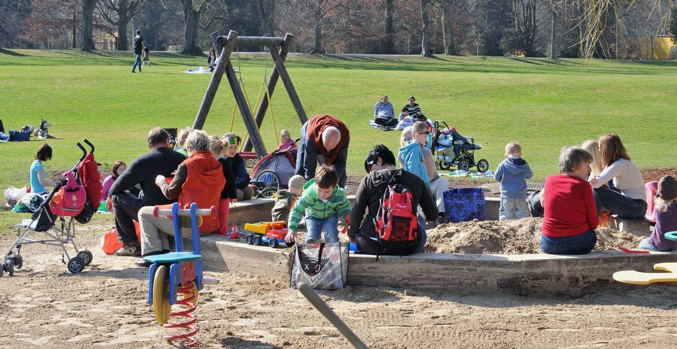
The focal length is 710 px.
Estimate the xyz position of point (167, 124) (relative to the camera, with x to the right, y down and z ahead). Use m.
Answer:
(-6.03, -1.76, 25.08)

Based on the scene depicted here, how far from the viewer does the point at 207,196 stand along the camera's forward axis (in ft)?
22.9

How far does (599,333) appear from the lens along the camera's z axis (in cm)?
502

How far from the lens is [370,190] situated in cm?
612

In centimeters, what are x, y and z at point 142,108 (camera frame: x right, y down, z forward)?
(-769, -260, 2792)

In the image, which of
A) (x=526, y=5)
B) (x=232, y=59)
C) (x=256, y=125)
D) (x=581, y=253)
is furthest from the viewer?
(x=526, y=5)

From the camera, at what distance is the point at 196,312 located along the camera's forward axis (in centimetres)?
564

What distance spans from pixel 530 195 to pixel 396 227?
12.0 ft

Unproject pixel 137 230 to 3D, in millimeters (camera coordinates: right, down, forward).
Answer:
(-2169, 604, 7672)

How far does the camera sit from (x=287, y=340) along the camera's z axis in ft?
16.3

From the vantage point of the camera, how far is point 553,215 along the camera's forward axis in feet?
20.0

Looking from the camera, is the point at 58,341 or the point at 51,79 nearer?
the point at 58,341

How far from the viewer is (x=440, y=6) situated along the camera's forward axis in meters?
55.9

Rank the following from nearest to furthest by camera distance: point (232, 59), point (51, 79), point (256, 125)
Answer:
1. point (256, 125)
2. point (51, 79)
3. point (232, 59)

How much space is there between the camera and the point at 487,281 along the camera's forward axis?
239 inches

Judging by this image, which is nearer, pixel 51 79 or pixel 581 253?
pixel 581 253

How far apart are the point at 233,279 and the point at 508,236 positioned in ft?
8.88

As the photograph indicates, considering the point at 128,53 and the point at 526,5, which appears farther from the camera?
the point at 526,5

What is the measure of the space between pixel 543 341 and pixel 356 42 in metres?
59.3

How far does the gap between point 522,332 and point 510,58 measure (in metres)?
52.1

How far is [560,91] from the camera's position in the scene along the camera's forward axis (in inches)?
1262

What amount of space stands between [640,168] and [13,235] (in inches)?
509

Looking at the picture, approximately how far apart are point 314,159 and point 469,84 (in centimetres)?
2654
